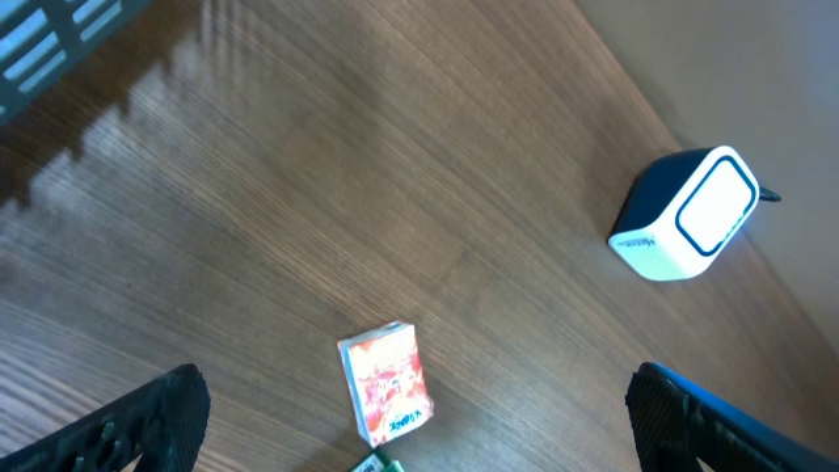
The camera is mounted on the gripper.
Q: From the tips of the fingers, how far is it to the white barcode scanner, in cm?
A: 39.7 centimeters.
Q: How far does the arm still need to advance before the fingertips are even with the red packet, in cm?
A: 15.6 centimeters.
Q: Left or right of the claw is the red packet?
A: Left.
